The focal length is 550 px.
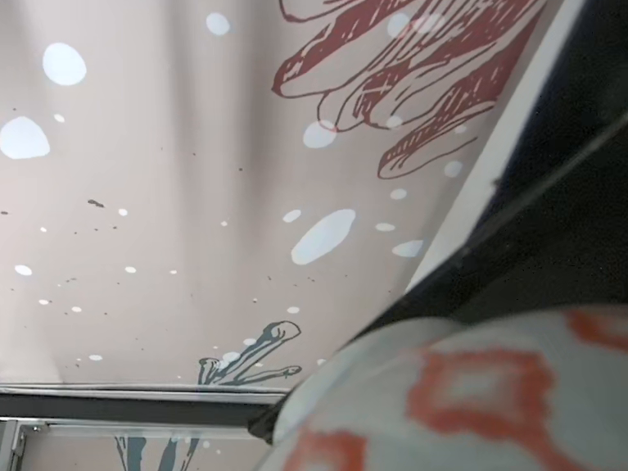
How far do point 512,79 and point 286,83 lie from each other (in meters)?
0.106

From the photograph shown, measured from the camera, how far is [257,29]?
0.891 feet

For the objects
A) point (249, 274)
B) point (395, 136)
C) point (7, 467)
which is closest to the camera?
point (395, 136)

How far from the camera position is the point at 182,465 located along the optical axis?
56.1cm

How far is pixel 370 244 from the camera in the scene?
0.399 meters

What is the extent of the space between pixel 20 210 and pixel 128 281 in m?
0.102

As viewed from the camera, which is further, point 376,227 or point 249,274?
point 249,274

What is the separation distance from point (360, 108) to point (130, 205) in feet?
0.516

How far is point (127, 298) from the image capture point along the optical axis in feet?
1.446

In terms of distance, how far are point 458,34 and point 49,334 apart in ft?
1.323

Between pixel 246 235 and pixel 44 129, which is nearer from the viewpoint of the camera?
pixel 44 129

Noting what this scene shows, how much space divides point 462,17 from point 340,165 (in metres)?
0.098

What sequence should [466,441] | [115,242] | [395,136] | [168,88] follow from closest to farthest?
[466,441] → [168,88] → [395,136] → [115,242]

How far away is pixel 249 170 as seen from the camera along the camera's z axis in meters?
0.341

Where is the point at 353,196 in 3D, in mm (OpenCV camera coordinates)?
(21, -21, 362)

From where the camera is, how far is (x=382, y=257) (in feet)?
1.356

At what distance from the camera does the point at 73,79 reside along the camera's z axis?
0.279m

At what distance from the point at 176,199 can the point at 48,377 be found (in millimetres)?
317

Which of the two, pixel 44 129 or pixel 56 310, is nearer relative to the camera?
pixel 44 129

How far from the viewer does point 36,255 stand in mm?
388

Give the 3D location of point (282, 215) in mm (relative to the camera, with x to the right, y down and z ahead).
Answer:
(-24, -11, 374)

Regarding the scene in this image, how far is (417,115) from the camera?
31.6 cm

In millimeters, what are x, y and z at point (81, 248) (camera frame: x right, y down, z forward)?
(-173, 9, 386)
